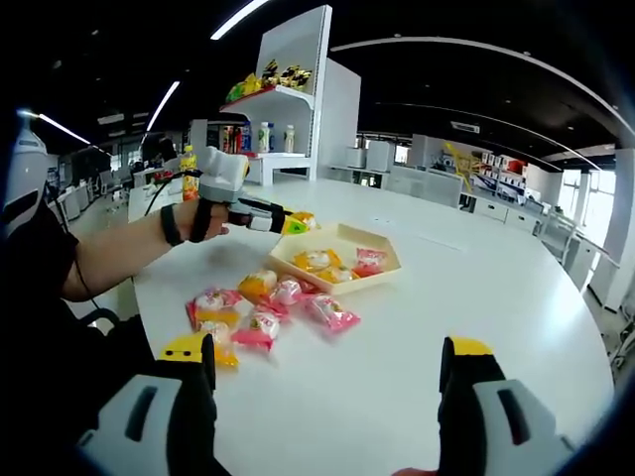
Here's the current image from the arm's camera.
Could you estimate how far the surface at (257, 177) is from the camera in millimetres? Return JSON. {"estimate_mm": 1004}
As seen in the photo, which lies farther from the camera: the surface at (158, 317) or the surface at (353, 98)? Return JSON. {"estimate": "surface at (353, 98)"}
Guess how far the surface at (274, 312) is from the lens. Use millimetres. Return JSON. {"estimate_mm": 219}
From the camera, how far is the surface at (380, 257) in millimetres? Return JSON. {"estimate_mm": 325}
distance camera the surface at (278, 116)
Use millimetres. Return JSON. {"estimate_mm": 1176}
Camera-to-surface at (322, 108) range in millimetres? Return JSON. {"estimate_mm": 2551}
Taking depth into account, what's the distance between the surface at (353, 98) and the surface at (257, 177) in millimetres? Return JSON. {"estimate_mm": 3070}
